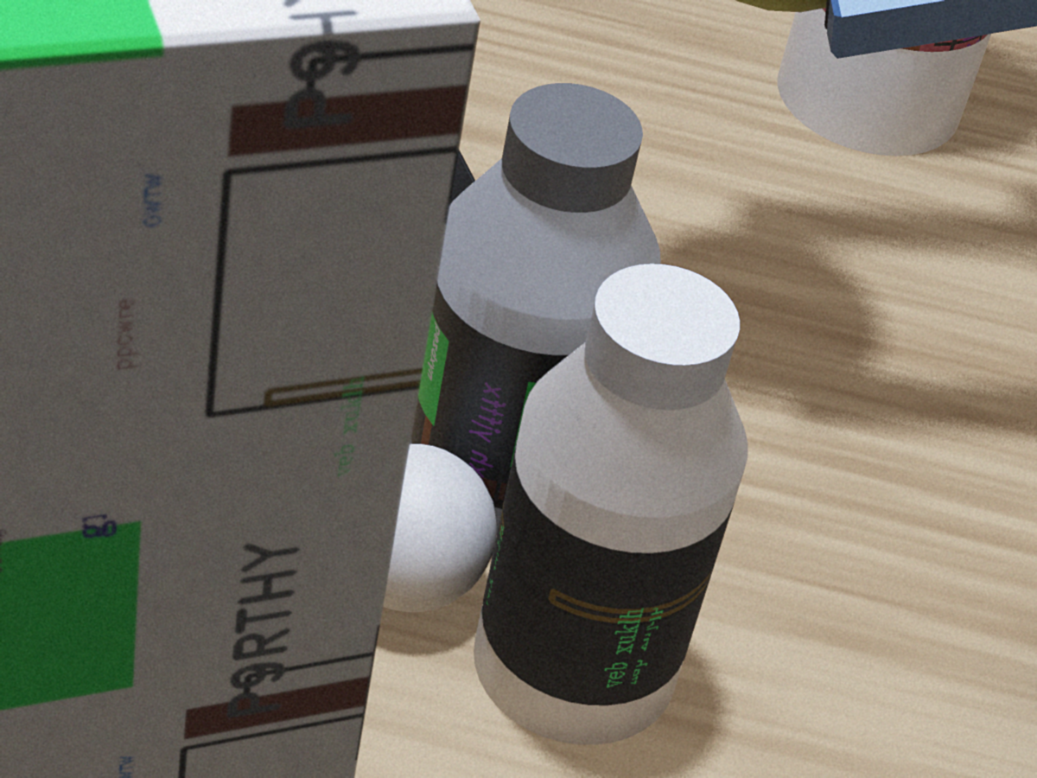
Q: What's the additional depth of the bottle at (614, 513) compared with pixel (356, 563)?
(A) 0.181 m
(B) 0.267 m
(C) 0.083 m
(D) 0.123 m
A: A
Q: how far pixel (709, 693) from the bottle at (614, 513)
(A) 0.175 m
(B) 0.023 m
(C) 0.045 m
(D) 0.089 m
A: D
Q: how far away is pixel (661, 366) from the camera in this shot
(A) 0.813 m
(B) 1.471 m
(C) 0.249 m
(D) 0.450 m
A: D
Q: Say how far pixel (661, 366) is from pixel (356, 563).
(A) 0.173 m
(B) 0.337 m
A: A
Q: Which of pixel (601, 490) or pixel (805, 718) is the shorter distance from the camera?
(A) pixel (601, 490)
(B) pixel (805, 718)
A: A
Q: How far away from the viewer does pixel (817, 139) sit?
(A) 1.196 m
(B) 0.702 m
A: B
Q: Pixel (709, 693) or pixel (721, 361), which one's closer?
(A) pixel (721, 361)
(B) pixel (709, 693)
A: A
